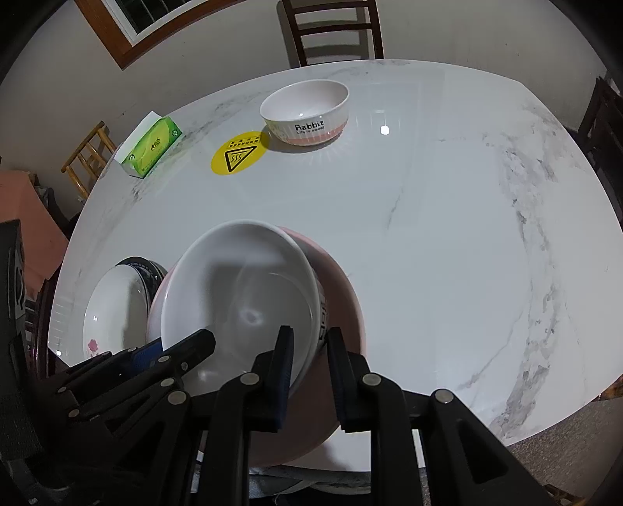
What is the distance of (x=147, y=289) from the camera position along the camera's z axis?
0.691 feet

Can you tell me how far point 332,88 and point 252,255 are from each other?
0.858 ft

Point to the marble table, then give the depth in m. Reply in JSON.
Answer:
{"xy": [448, 218], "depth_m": 0.207}

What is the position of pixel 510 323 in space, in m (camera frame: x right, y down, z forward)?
(0.185, 0.049, 0.155)

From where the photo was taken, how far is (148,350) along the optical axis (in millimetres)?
123

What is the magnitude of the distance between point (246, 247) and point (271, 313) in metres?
0.050

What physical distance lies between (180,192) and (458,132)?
422 millimetres

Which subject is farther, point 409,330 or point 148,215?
point 148,215

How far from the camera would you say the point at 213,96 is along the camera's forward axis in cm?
46.0

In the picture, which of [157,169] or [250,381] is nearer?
[250,381]

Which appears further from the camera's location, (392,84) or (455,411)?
(392,84)

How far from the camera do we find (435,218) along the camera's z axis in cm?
21.0

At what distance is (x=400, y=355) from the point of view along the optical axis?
175 millimetres

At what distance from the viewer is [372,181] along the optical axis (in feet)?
0.795

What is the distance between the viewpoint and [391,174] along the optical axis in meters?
0.240

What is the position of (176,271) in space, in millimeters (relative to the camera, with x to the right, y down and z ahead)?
(-89, 2, 144)

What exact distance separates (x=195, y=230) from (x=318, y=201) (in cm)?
15.8

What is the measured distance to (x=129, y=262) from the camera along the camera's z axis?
0.236 meters
